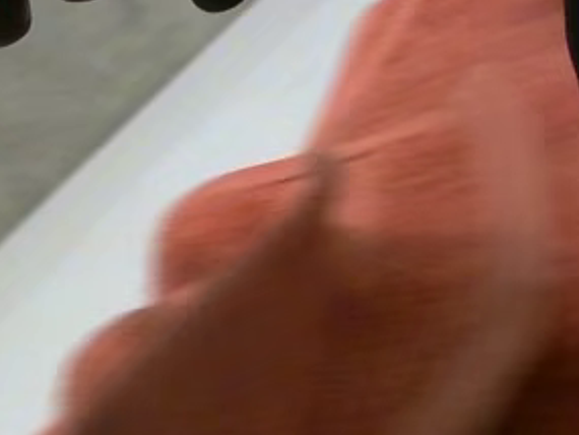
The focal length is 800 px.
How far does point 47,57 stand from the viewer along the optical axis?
24.74 inches

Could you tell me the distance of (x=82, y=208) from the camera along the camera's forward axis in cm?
52.9

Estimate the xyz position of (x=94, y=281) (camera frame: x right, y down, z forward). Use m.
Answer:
(-0.097, 0.032, 0.388)

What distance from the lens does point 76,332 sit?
0.35 m

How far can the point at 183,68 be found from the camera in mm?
701

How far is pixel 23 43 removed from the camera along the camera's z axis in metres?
0.62

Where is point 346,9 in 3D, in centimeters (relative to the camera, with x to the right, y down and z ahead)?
(3.5, -13.1, 51.4)

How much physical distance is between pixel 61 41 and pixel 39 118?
6.6 cm

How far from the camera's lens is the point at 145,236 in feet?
1.30

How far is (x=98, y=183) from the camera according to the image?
1.820 ft

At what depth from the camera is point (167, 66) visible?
695 millimetres

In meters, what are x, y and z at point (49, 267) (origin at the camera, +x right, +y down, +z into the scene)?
(-0.142, 0.029, 0.460)

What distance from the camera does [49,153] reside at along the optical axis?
0.63 m
